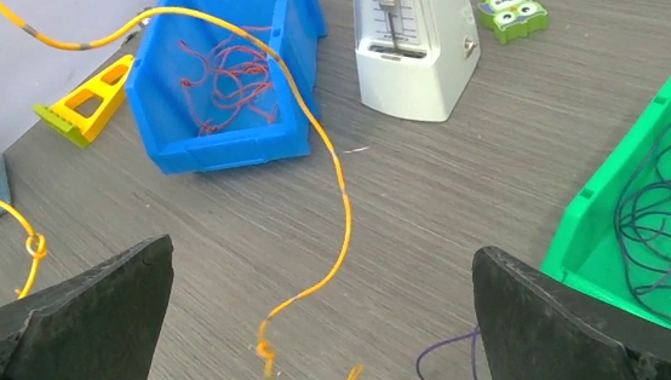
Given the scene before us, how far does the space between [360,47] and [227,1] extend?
21.5 cm

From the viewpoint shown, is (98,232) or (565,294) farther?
(98,232)

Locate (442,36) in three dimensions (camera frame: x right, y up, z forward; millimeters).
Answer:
(91, 131, 448)

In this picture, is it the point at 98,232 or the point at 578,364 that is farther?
the point at 98,232

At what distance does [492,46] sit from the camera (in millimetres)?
528

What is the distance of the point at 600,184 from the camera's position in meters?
0.323

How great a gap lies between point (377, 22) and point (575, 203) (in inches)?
9.19

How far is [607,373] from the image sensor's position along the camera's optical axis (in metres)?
0.078

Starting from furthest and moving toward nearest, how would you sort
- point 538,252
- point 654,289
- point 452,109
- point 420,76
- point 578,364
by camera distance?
point 452,109, point 420,76, point 538,252, point 654,289, point 578,364

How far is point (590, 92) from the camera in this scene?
1.520 feet

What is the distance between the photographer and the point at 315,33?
604 millimetres

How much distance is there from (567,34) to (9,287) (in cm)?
61.0

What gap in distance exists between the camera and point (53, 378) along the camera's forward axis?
0.086 metres

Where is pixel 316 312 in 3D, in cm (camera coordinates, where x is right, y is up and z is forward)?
(-1.5, -9.7, 41.4)

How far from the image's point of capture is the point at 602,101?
454 mm

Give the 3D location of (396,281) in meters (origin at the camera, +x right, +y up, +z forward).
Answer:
(0.048, -0.072, 0.411)

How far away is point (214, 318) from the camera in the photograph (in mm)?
435

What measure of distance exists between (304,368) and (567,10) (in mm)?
429

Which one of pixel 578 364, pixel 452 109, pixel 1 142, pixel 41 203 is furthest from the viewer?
pixel 1 142

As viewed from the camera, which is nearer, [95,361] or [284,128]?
[95,361]

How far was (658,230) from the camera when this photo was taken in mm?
372

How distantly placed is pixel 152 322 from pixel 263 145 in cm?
35.1

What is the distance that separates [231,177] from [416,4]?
24.0cm
